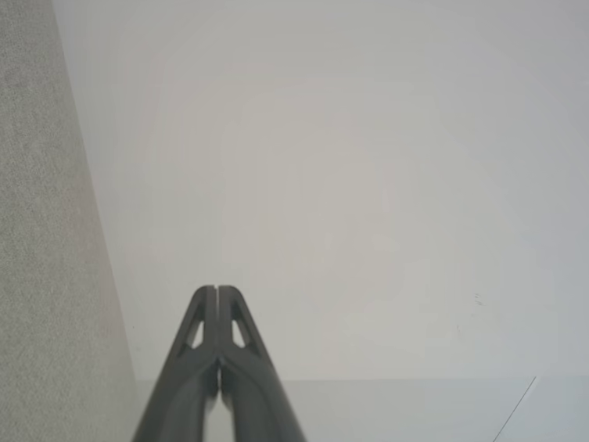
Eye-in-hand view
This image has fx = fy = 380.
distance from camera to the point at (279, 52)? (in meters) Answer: It's roughly 0.512 meters from the lens.
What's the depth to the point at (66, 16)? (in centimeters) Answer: It's about 46.1 centimeters away.
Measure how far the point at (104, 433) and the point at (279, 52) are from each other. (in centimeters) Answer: My estimate is 49.1 centimeters.
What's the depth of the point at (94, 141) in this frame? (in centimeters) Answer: 53.0 centimeters, roughly.
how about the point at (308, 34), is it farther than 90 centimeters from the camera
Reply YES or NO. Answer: NO.
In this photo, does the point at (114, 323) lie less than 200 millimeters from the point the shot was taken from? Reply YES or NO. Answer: NO.
